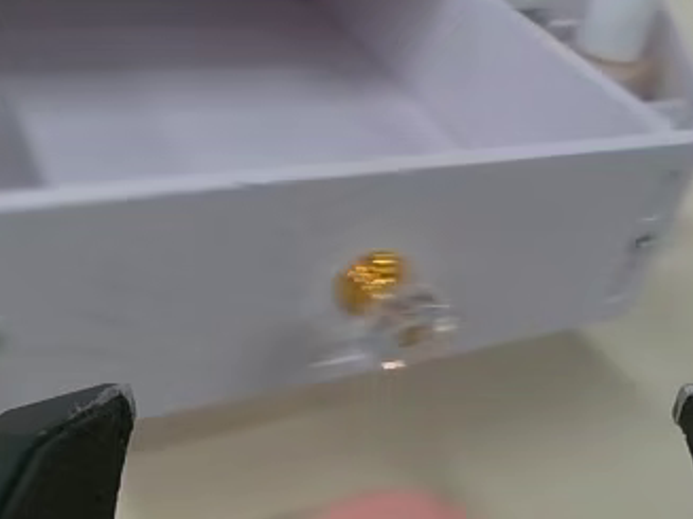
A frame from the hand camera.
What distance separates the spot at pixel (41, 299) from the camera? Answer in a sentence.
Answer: In this image, the depth of the spot at pixel (41, 299) is roughly 13.9 centimetres.
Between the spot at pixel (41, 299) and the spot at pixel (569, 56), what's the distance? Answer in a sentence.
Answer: Taking depth into account, the spot at pixel (41, 299) and the spot at pixel (569, 56) are 15.7 centimetres apart.
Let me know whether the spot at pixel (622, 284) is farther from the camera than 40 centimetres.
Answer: no
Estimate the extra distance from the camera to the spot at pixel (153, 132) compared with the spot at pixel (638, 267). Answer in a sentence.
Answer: The depth of the spot at pixel (153, 132) exceeds that of the spot at pixel (638, 267) by 3.5 centimetres.
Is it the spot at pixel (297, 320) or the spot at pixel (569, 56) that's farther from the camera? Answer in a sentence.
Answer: Of the spot at pixel (297, 320) and the spot at pixel (569, 56), the camera is farther from the spot at pixel (569, 56).
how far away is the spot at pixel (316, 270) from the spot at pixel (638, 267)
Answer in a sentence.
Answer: The distance from the spot at pixel (638, 267) to the spot at pixel (316, 270) is 9.1 centimetres.
